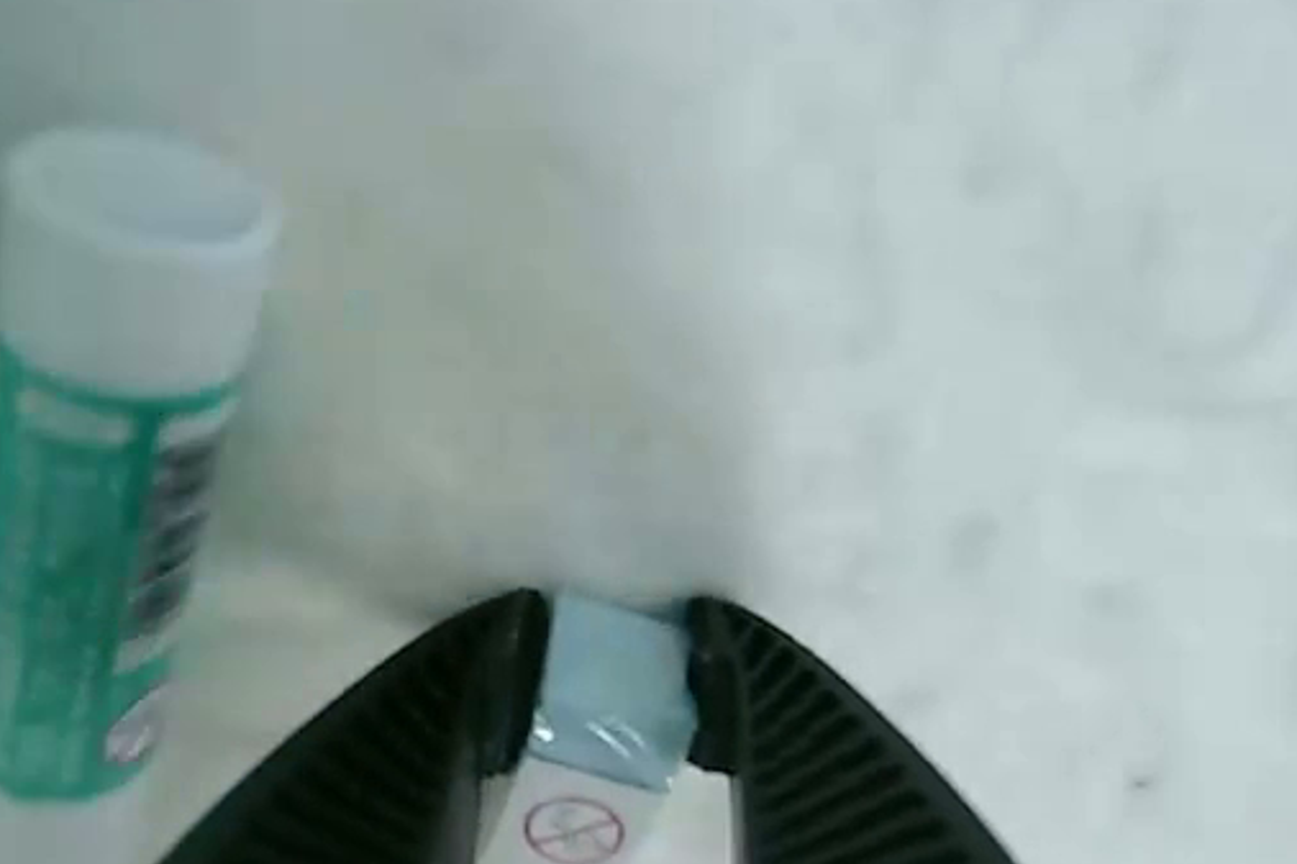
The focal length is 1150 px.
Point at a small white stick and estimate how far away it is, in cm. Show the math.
Pixel: (575, 816)
Edge pixels: (500, 802), (640, 845)
Size in the image = √((640 − 500)² + (845 − 802)²) = 146 px
Physical size ≈ 1.8 cm
Depth = focal length × physical size / size in the image = 1150 × 1.8 / 146 = 14.2 cm
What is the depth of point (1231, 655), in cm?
15.2
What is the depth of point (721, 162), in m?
0.12
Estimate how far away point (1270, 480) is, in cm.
14.0
